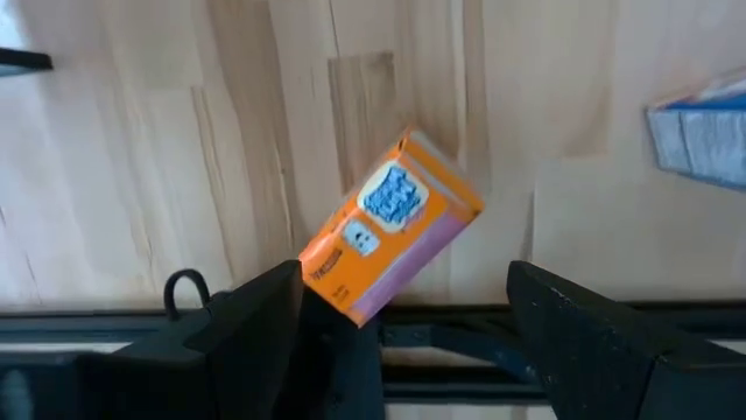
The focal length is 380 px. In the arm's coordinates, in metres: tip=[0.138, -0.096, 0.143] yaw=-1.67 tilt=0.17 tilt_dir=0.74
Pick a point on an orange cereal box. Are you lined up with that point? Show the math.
Orange cereal box: at (402, 215)
Where the gripper would land: (414, 243)
Gap right in the image ≈ -0.004 m
Gap up in the image ≈ 0.011 m
Image right, in the arm's axes = (cos(yaw), sin(yaw)) = (cos(-1.67), sin(-1.67)) = (-0.099, -0.995)
Image up, in the arm's axes = (-sin(yaw), cos(yaw)) = (0.995, -0.099)
Move = gap right · image right + gap up · image up = -0.004 · (-0.099, -0.995) + 0.011 · (0.995, -0.099) = (0.011, 0.003) m
New position = tip + move = (0.138, -0.096) + (0.011, 0.003) = (0.149, -0.093) m
Length of the move = √(0.011² + 0.003²) = 0.011 m
Lined up (within 0.02 m)? 0.011 < 0.02, so yes
